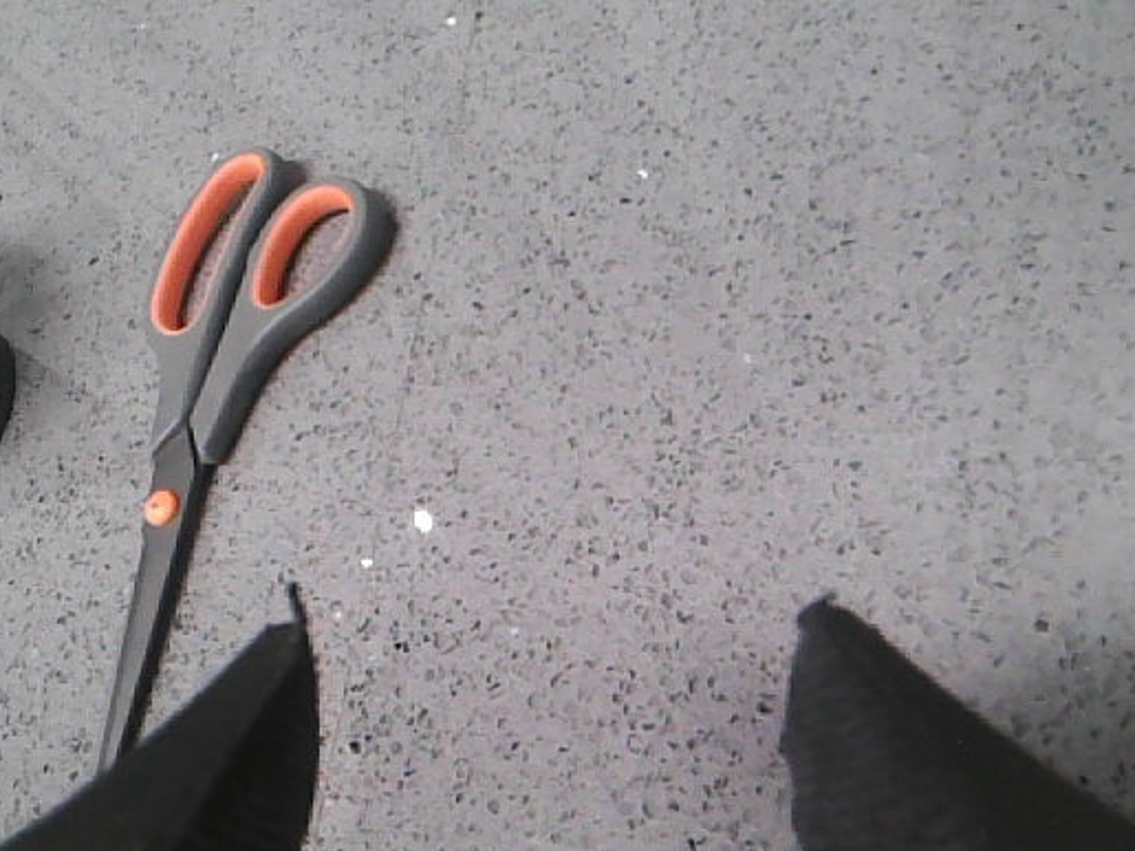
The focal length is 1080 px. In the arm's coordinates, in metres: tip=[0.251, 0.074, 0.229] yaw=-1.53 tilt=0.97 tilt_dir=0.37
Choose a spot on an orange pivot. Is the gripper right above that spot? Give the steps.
Orange pivot: at (164, 501)
Where the gripper would land: (826, 839)
Gap right in the image ≈ -0.165 m
Gap up in the image ≈ 0.099 m
Image right, in the arm's axes = (cos(yaw), sin(yaw)) = (cos(-1.53), sin(-1.53)) = (0.041, -0.999)
Image up, in the arm's axes = (-sin(yaw), cos(yaw)) = (0.999, 0.041)
Move = gap right × image right + gap up × image up = -0.165 × (0.041, -0.999) + 0.099 × (0.999, 0.041) = (0.092, 0.169) m
Target = tip + move = (0.251, 0.074) + (0.092, 0.169) = (0.343, 0.243) m
Length of the move = √(0.092² + 0.169²) = 0.192 m
Lined up (within 0.02 m)? 0.192 ≥ 0.02, so no
